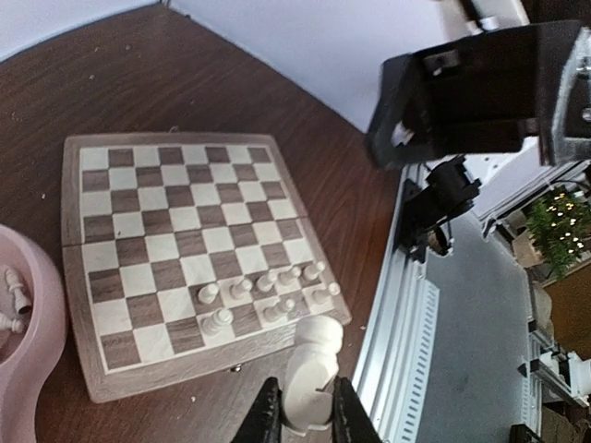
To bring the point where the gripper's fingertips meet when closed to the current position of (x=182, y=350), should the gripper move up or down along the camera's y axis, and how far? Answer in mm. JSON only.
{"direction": "down", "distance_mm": 53}

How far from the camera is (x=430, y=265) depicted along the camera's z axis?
527 millimetres

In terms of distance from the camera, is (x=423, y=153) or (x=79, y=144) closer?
(x=423, y=153)

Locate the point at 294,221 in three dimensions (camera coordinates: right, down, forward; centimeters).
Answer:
(-1.3, -1.1, 38.5)

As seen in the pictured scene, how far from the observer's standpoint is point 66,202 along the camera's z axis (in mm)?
249

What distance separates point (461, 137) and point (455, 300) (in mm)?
435

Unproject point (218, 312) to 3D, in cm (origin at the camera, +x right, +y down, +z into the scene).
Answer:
(-8.2, 7.8, 28.2)

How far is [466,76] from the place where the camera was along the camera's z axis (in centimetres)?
14.7

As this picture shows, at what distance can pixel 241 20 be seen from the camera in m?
0.61

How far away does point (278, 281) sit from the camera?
0.33m

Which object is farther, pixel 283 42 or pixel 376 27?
pixel 283 42

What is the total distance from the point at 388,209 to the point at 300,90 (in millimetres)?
308

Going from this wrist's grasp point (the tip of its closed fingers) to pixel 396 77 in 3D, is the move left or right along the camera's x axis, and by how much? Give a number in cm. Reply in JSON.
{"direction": "right", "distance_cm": 4.7}

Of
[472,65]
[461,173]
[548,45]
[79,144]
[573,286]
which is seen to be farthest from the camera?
[573,286]

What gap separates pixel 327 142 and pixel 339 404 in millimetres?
522

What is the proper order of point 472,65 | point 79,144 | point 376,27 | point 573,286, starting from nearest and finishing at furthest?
point 472,65 → point 79,144 → point 376,27 → point 573,286

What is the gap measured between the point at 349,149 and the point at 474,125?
437 millimetres

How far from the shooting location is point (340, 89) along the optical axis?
64.7 cm

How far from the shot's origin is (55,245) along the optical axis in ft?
0.81

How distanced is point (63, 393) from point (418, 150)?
13.07 inches

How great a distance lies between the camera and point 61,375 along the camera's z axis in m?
0.20

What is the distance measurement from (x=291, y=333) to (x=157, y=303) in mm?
137

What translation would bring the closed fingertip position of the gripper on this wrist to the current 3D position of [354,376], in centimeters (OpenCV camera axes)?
(5.9, 12.3, 25.2)

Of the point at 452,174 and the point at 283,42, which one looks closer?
the point at 452,174

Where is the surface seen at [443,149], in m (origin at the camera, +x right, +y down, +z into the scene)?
(0.088, -0.051, 0.179)

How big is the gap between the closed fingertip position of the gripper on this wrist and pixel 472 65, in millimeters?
172

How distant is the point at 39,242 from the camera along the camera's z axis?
0.24 meters
